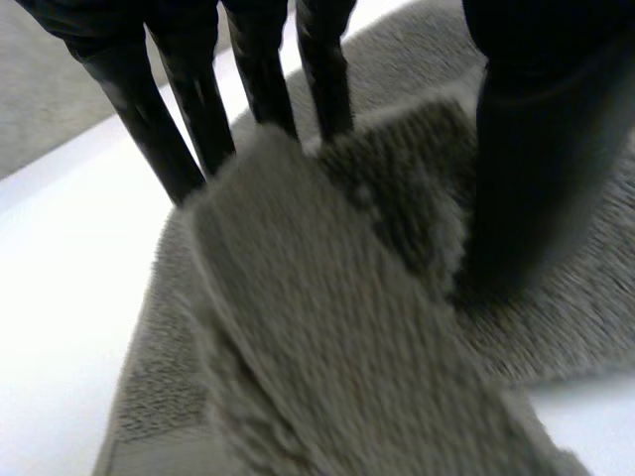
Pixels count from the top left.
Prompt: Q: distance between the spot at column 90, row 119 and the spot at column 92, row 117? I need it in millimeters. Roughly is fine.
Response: 4

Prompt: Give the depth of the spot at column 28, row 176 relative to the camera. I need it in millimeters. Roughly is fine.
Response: 510

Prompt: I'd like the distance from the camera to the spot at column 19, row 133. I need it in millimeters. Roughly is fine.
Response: 539

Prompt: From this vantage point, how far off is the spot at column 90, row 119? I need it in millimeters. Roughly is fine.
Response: 587

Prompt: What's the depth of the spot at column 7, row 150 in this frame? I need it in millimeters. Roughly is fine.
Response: 538

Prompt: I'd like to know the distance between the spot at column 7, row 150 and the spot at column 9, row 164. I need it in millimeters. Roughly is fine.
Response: 19

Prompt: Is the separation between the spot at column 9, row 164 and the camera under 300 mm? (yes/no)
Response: No

